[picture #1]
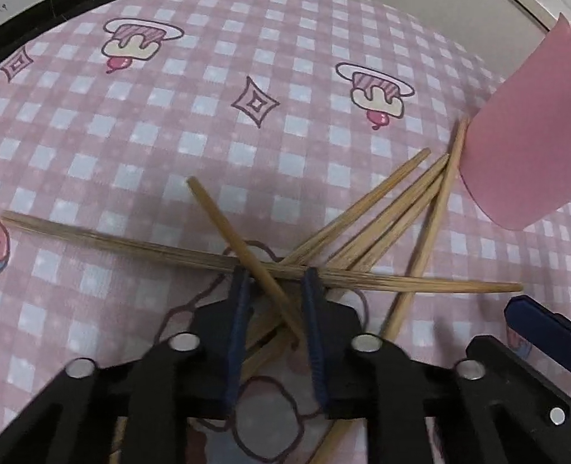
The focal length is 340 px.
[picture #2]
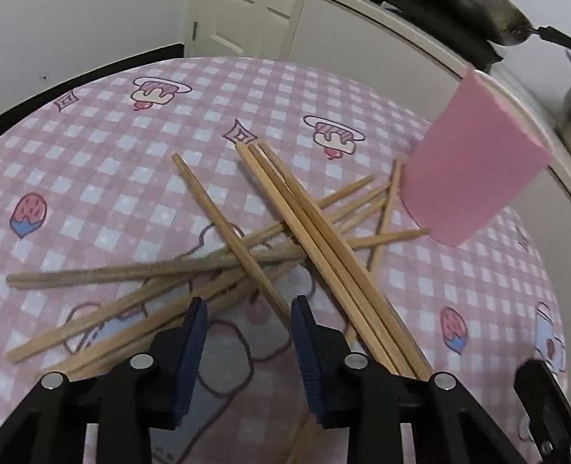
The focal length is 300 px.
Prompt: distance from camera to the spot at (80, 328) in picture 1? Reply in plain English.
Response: Around 11 cm.

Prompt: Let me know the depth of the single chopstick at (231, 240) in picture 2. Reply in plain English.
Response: 15 cm or so.

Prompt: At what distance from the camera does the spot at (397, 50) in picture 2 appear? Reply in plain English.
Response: I'd estimate 38 cm.

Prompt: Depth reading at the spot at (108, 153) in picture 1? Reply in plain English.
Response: I'd say 14 cm.

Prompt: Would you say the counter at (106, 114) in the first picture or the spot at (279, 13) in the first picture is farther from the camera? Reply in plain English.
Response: Farther: the spot at (279, 13) in the first picture

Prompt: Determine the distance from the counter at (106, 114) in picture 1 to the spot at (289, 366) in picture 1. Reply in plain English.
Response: About 14 cm apart.

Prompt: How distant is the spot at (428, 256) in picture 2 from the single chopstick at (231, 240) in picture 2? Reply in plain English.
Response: About 14 cm apart.

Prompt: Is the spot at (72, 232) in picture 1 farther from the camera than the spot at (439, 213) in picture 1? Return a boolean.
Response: False

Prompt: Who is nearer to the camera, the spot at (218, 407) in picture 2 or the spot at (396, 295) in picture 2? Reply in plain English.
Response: The spot at (218, 407) in picture 2 is closest.

